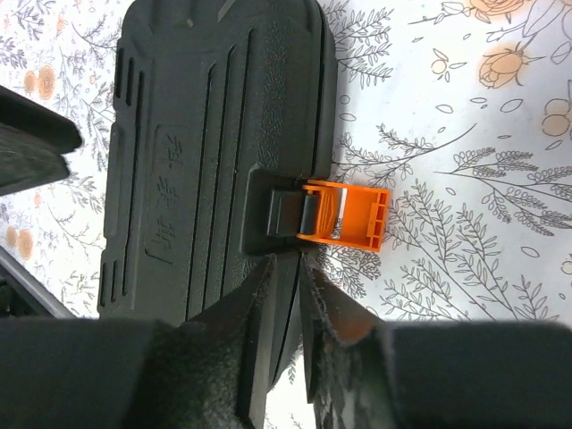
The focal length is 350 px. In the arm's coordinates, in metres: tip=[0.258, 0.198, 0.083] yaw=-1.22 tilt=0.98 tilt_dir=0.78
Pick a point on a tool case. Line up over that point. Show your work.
Tool case: at (225, 98)
Going straight down, the gripper lands at: (346, 248)
Error right in the image: about -0.043 m
Error up in the image: about 0.080 m
Image right, in the arm's axes = (cos(yaw), sin(yaw)) = (cos(-1.22), sin(-1.22)) = (0.344, -0.939)
Image up, in the arm's axes = (-sin(yaw), cos(yaw)) = (0.939, 0.344)
Move = error right * image right + error up * image up = -0.043 * (0.344, -0.939) + 0.080 * (0.939, 0.344) = (0.060, 0.068) m
New position = tip + move = (0.258, 0.198) + (0.060, 0.068) = (0.318, 0.266) m
Distance to move = sqrt(0.060^2 + 0.068^2) = 0.091 m
Already lined up (within 0.02 m)? 0.091 >= 0.02, so no
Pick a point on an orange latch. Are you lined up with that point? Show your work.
Orange latch: at (366, 203)
Going straight down, the gripper lands at: (346, 248)
Error right in the image: about 0.010 m
Error up in the image: about 0.026 m
Image right, in the arm's axes = (cos(yaw), sin(yaw)) = (cos(-1.22), sin(-1.22)) = (0.344, -0.939)
Image up, in the arm's axes = (-sin(yaw), cos(yaw)) = (0.939, 0.344)
Move = error right * image right + error up * image up = 0.010 * (0.344, -0.939) + 0.026 * (0.939, 0.344) = (0.028, 0.000) m
New position = tip + move = (0.258, 0.198) + (0.028, 0.000) = (0.286, 0.198) m
Distance to move = sqrt(0.028^2 + 0.000^2) = 0.028 m
Lined up (within 0.02 m)? 0.028 >= 0.02, so no
